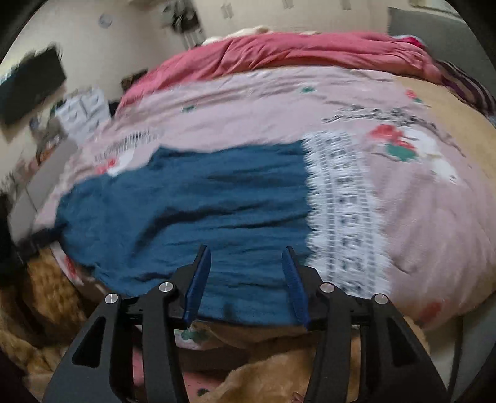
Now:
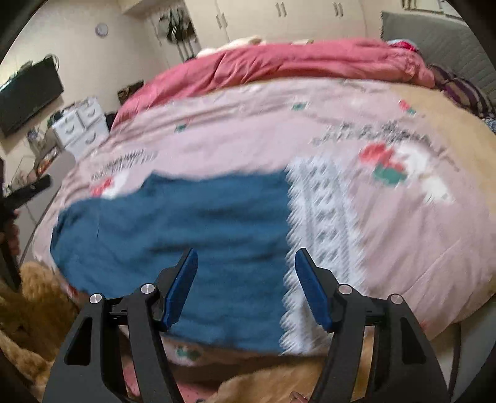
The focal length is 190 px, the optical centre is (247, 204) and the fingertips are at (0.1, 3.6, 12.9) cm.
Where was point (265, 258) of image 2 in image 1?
[281, 223]
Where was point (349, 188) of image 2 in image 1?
[365, 159]
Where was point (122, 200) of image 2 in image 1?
[128, 176]
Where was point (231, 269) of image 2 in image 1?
[244, 234]
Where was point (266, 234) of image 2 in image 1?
[282, 198]
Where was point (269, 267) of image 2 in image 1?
[285, 231]
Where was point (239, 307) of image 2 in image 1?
[252, 275]
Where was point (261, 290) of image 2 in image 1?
[276, 256]
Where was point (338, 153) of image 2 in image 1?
[351, 129]
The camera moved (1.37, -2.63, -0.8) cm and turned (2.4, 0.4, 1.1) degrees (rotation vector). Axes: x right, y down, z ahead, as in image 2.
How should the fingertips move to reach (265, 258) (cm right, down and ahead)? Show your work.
Match in image 1: (281, 223)
Lens distortion: small
With the camera's turn undone = (281, 223) rotated by (-2.4, -0.4, -1.1) degrees = (280, 230)
Disparity in y = 230 − 258 = -28 px
Pixels from centre = 230 − 204 = 26 px
Depth = (focal length × move down − pixels from centre × move ahead) ÷ disparity = (190 × (-2.63) − 26 × (-0.8)) ÷ (-28) = (-499.7 − (-20.8)) ÷ (-28) = -478.9 ÷ (-28) = 17.1 cm
Right of the camera ≈ 1.7 cm
Down from the camera ≈ 5.1 cm
From the fingertips = (right, down, depth) − fingertips = (1.7, 5.1, 17.1) − (0.1, 3.6, 12.9) = (1.6, 1.5, 4.2) cm
Between the fingers? no
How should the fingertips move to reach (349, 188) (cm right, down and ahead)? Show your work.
Match in image 1: (365, 159)
Lens distortion: too large to triangulate
Depth by eye ≈ 19.0 cm
Right of the camera ≈ 11.5 cm
Down from the camera ≈ -1.7 cm
From the fingertips = (right, down, depth) − fingertips = (11.5, -1.7, 19.0) − (0.1, 3.6, 12.9) = (11.4, -5.3, 6.1) cm
Between the fingers? no
